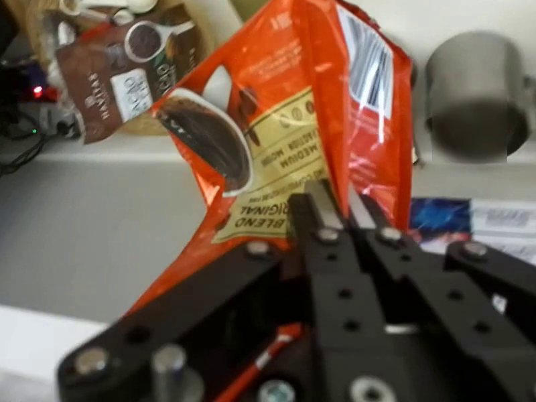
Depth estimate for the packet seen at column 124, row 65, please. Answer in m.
0.611 meters.

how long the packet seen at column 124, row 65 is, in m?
0.173 meters.

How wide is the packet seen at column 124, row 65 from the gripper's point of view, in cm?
11.6 centimeters.

